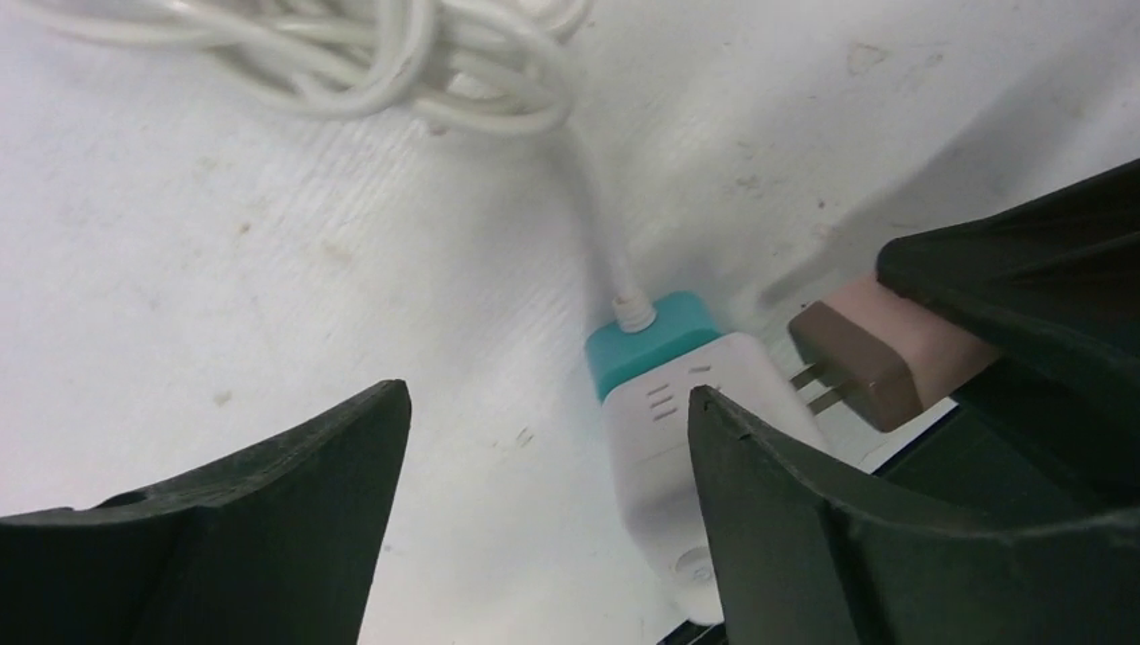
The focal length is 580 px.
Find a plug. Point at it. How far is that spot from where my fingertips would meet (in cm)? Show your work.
Where the fingertips would meet: at (546, 396), depth ≈ 14.9 cm
Plug: at (885, 352), depth ≈ 15.6 cm
Ahead = object depth − fingertip depth = 15.6 − 14.9 = 0.7 cm
Right of the fingertips ≈ 9.1 cm
Down from the fingertips ≈ -1.1 cm
Distance = √(ahead² + right² + down²) = √(0.7² + 9.1² + (-1.1)²) = 9.2 cm
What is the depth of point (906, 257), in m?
0.163
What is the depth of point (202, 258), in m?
0.204
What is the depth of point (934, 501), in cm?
7.5
